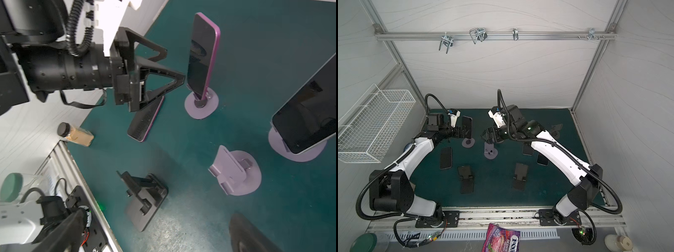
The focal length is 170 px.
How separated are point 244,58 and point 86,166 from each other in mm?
555

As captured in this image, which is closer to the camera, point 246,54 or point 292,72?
point 292,72

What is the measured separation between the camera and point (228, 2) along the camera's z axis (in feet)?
1.778

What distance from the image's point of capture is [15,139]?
526 millimetres

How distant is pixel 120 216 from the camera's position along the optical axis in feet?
1.408

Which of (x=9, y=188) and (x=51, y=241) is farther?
(x=9, y=188)

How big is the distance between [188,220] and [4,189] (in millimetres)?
583

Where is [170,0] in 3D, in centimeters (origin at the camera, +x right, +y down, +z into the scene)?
(0.8, -46.1, 66.7)

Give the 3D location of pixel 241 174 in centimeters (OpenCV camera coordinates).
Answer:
(11.0, 6.9, 26.2)

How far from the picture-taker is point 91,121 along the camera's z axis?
60.9cm

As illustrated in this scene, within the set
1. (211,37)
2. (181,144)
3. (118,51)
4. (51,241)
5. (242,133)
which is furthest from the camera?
(181,144)

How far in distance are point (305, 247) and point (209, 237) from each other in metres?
0.150

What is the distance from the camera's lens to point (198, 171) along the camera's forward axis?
15.56 inches

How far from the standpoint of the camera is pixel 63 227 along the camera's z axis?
0.076m

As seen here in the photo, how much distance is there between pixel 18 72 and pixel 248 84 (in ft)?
1.439

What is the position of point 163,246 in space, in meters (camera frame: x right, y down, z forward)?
(-0.011, 0.247, 0.365)

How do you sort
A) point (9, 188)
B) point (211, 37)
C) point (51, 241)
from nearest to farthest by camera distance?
point (51, 241), point (211, 37), point (9, 188)

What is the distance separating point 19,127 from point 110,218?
424mm

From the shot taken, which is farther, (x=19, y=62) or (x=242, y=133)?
(x=242, y=133)

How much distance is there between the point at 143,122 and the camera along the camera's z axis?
49.9 centimetres

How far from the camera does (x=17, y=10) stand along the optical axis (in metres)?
0.145

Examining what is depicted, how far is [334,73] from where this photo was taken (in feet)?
0.726

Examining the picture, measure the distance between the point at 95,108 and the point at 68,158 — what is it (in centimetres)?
19.7
